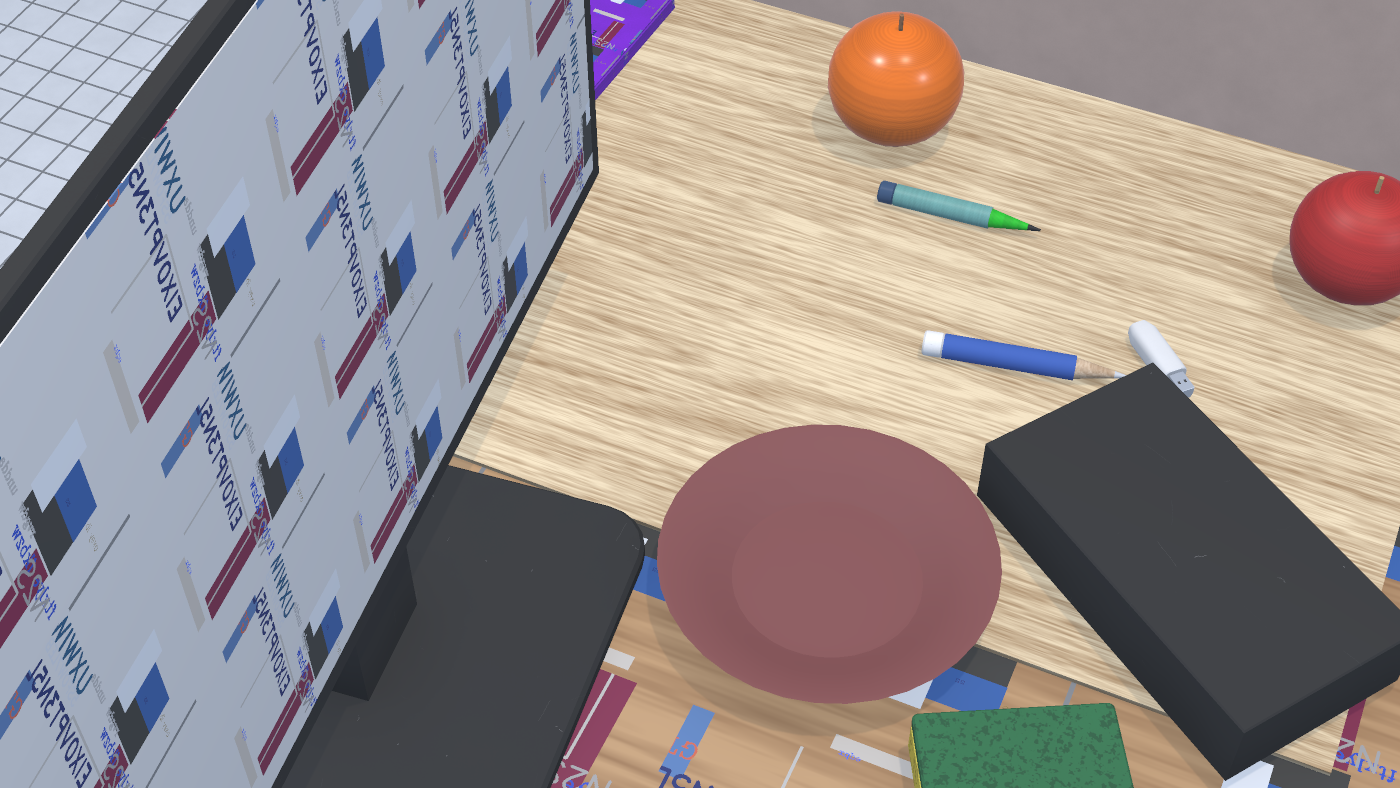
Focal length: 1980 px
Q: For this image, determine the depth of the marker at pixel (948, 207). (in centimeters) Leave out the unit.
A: 108.6
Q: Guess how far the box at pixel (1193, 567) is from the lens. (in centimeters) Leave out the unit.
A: 88.9
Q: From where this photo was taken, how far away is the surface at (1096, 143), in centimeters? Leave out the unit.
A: 113.5
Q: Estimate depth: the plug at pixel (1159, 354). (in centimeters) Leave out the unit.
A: 101.2
